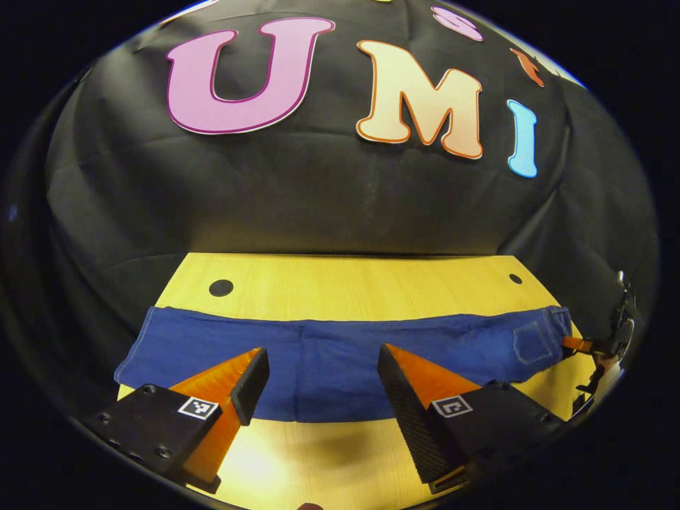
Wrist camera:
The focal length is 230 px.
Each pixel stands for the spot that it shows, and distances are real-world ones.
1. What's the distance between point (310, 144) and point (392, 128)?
Roughly 2.4 inches in a straight line.
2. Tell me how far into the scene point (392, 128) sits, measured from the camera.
The camera is 5.4 inches from point (392, 128).
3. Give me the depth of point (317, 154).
5.8 inches.
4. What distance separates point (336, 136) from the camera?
Maybe 5.4 inches.
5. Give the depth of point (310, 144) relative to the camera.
That's 5.5 inches.
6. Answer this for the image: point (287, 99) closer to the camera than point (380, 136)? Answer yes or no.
yes
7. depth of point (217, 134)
4.7 inches or so.
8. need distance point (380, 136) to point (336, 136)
About 1.2 inches.
